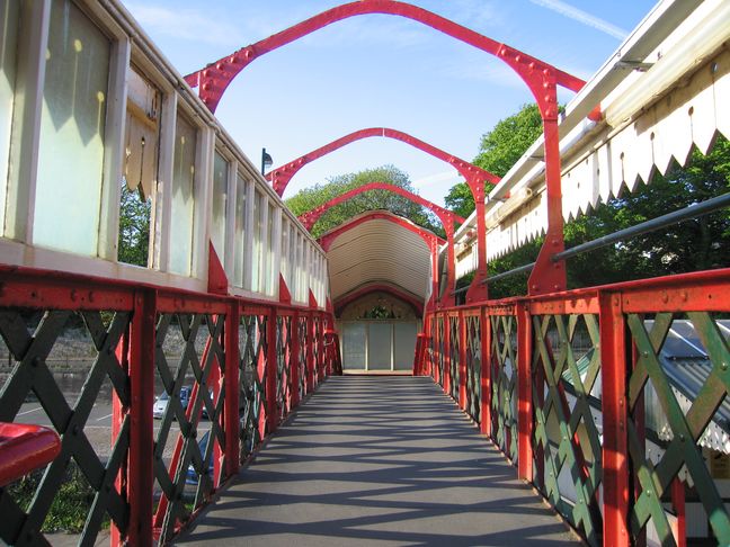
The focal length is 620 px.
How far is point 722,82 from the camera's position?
8.75 feet

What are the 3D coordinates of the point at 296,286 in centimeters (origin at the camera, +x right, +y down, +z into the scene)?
(-106, 20, 964)

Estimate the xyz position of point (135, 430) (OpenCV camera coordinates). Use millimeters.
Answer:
(-872, 597, 2363)

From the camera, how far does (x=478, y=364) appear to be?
6.08 meters

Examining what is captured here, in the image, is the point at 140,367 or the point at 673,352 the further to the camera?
the point at 673,352

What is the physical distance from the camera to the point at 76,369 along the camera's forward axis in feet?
98.1

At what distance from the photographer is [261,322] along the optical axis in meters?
5.37

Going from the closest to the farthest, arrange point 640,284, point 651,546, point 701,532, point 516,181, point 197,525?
point 640,284, point 197,525, point 516,181, point 651,546, point 701,532

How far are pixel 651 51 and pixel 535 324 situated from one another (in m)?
1.61

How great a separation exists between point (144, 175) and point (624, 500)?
2.63 m

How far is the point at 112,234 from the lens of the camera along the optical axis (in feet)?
8.56

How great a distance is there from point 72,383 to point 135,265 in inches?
1056

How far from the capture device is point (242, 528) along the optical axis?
3.10 meters

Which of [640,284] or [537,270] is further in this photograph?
[537,270]

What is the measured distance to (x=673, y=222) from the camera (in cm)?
254

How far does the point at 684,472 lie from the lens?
280 inches

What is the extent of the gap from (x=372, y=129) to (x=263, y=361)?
6.06 m

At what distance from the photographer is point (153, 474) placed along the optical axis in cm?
253

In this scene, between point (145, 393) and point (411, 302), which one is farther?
point (411, 302)

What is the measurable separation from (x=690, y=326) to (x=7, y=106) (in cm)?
1065

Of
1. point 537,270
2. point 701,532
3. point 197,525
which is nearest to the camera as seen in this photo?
point 197,525

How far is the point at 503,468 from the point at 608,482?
200cm

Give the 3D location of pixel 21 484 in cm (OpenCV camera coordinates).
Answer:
(-768, 473, 1392)
